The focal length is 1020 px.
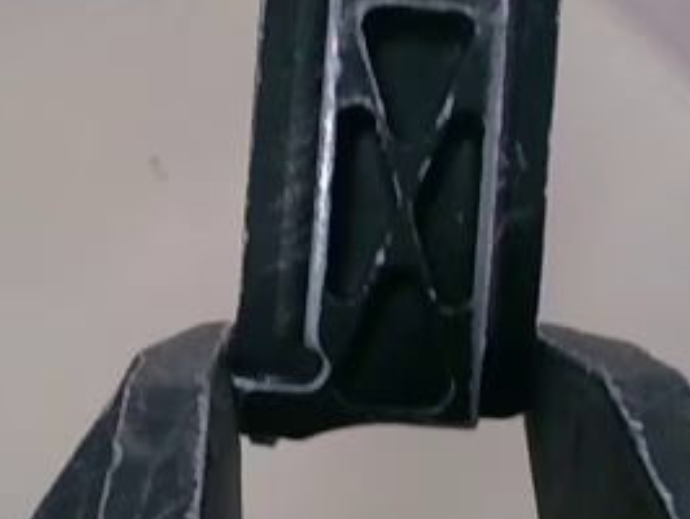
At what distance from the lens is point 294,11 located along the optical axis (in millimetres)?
86

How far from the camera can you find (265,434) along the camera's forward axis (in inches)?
3.36

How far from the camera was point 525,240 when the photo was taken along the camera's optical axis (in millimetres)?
87

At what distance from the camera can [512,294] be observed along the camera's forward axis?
0.284 feet

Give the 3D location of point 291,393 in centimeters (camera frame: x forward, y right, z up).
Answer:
(8.4, -0.4, -1.1)

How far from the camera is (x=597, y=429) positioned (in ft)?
0.25

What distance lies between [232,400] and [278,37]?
0.03 m

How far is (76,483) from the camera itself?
7.0cm

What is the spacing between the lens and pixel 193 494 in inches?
2.65

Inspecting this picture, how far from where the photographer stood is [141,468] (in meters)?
0.07

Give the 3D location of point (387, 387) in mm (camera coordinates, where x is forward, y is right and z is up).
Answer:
(85, 4, -11)

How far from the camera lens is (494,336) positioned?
8.6 cm

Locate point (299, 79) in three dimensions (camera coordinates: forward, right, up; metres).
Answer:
(0.085, -0.004, 0.015)
